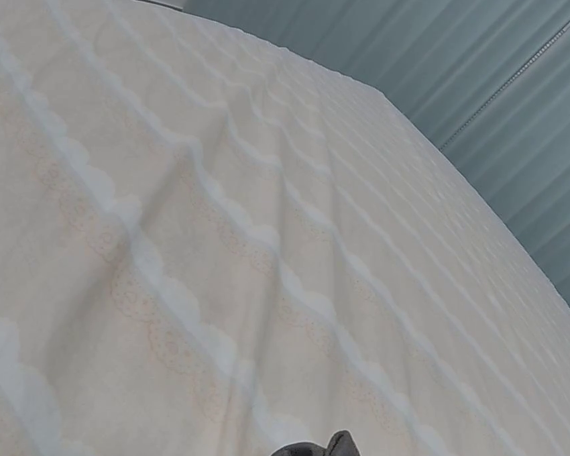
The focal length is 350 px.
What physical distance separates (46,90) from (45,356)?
187mm

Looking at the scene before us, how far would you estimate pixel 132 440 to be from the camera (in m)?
0.102

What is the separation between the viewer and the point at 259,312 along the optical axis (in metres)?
0.176

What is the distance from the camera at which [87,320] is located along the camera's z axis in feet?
0.404

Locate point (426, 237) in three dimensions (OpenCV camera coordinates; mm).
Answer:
(174, 7, 411)

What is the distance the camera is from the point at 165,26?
413mm

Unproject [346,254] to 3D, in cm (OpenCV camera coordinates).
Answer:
(4.7, 2.0, 26.7)

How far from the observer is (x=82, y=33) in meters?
0.288

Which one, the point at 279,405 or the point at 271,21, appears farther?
the point at 271,21

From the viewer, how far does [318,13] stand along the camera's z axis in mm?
1541

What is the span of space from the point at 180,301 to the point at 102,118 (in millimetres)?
144

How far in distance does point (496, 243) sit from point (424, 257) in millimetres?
478

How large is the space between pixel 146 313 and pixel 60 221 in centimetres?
5.9

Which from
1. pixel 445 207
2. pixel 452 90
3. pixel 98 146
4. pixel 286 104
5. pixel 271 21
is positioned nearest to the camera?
pixel 98 146

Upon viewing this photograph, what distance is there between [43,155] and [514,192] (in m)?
1.541

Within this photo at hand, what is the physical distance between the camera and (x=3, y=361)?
0.094 meters

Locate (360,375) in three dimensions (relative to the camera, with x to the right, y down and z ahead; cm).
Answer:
(4.3, 8.4, 18.5)

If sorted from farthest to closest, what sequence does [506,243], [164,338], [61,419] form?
[506,243]
[164,338]
[61,419]

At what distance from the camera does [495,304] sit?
0.418 m

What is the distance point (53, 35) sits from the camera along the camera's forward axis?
257 millimetres

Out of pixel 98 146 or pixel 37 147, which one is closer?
pixel 37 147

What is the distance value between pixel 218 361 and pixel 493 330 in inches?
13.67
